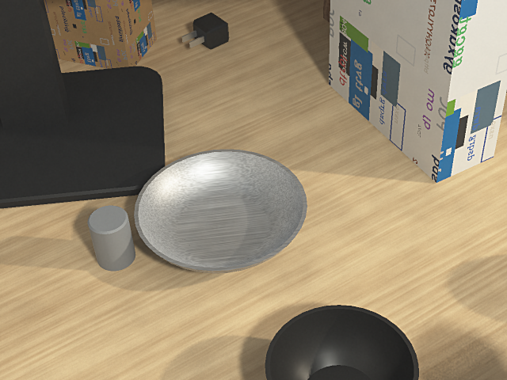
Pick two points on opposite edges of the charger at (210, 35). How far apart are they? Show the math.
Physical span ≈ 3.3 cm
Endpoints: (193, 23), (221, 44)
Span in the image = √((221 - 193)² + (44 - 23)²) = 35 px
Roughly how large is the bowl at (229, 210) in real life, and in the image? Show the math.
Physical span ≈ 12.7 cm
Endpoints: (135, 217), (306, 205)
Span in the image = √((306 - 135)² + (217 - 205)²) = 171 px
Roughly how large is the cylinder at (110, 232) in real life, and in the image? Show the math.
Physical span ≈ 4.7 cm
Endpoints: (104, 207), (120, 269)
Span in the image = √((120 - 104)² + (269 - 207)²) = 64 px
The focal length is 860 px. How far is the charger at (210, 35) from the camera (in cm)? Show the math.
Distance from the camera = focal length × physical span / span in the image = 860 × 3.3 / 35 = 81.1 cm
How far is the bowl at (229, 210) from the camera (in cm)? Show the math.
Distance from the camera = focal length × physical span / span in the image = 860 × 12.7 / 171 = 63.9 cm
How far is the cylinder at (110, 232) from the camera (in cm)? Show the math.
Distance from the camera = focal length × physical span / span in the image = 860 × 4.7 / 64 = 63.2 cm
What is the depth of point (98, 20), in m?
0.780
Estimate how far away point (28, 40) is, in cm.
68.3
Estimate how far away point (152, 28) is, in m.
0.834
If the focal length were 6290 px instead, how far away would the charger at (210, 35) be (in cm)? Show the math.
Distance from the camera = focal length × physical span / span in the image = 6290 × 3.3 / 35 = 593.1 cm
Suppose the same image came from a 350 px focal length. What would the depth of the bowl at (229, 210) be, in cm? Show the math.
Distance from the camera = focal length × physical span / span in the image = 350 × 12.7 / 171 = 26.0 cm
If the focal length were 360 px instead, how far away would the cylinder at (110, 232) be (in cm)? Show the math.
Distance from the camera = focal length × physical span / span in the image = 360 × 4.7 / 64 = 26.4 cm
